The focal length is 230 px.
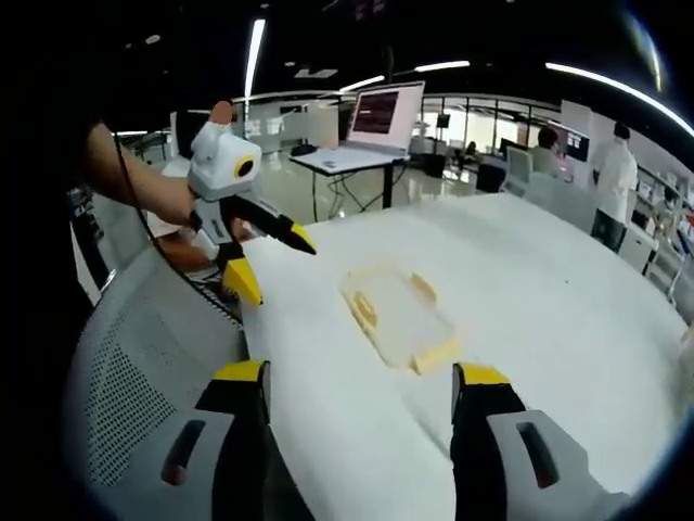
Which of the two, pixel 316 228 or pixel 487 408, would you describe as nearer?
pixel 487 408

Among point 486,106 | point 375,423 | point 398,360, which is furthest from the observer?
point 486,106

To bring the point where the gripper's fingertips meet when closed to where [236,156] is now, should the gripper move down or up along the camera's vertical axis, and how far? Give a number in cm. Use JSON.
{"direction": "up", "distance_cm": 16.8}

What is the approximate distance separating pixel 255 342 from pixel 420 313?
0.229 m

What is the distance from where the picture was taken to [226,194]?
0.225m

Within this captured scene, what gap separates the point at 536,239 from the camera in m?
0.523

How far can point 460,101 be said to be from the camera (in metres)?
3.953

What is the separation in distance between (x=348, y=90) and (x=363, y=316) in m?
5.817

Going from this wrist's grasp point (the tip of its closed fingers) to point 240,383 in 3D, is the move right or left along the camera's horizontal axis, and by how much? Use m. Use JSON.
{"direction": "left", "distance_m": 0.061}

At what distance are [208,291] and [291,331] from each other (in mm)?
424

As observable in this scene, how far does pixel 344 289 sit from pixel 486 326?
22.4cm

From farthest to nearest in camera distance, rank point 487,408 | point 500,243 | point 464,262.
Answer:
point 500,243, point 464,262, point 487,408

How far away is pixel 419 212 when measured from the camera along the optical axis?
0.642 meters

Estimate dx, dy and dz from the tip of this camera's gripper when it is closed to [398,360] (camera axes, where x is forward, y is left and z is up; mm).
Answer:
(120, -39, -56)

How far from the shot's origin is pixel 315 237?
0.511 meters

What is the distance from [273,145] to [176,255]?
5.065 m

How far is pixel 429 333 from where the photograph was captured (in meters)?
0.280

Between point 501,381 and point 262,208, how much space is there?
0.946 feet

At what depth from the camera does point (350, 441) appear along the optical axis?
0.171 metres

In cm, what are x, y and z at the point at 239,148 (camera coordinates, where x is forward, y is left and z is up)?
(20.0, 12.4, 12.4)

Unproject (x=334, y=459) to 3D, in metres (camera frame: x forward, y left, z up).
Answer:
(0.154, 0.019, -0.179)

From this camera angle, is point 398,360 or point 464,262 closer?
point 398,360

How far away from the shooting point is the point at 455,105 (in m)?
4.066

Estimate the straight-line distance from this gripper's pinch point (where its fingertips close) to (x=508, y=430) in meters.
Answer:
0.090

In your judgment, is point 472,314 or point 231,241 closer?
point 231,241

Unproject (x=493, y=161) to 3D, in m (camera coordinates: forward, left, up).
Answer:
(3.258, -2.465, 1.838)

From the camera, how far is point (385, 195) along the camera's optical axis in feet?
2.821
